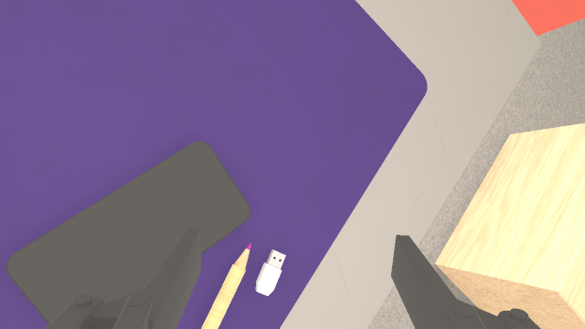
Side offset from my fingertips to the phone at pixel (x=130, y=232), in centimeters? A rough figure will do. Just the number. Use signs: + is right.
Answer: -11
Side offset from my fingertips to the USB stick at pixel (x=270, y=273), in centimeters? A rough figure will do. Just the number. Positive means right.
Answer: -2
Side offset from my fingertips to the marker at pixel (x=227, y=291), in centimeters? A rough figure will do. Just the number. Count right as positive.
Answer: -5
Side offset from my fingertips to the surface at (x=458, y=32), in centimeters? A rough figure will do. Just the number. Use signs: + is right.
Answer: 18
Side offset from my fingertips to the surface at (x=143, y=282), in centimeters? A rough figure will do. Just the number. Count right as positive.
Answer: -11
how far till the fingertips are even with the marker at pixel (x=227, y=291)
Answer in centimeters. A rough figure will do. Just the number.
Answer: 11
